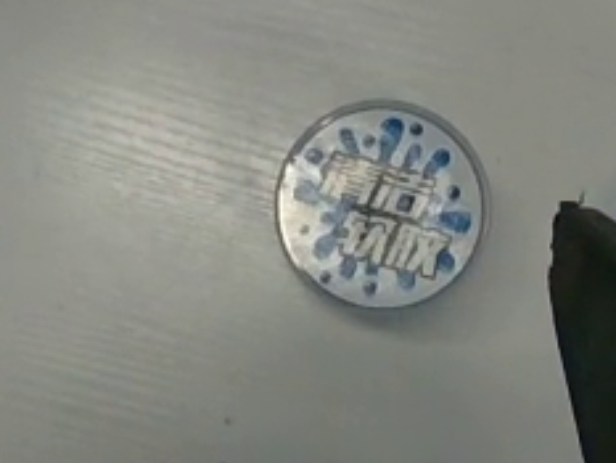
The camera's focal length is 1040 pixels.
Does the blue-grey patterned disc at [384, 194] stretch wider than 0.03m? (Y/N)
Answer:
Y
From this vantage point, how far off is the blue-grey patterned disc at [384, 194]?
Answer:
30.4cm
